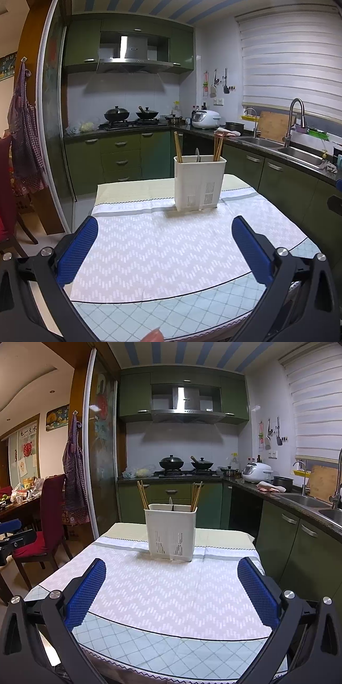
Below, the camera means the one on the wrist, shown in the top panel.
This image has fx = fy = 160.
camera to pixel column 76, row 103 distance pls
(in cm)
179.0 cm
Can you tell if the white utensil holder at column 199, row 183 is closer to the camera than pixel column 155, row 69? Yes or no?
yes
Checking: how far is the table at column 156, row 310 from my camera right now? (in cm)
19.8 cm
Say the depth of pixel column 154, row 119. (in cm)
213.4 cm
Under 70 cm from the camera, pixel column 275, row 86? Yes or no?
no
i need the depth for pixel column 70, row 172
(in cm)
159.3 cm
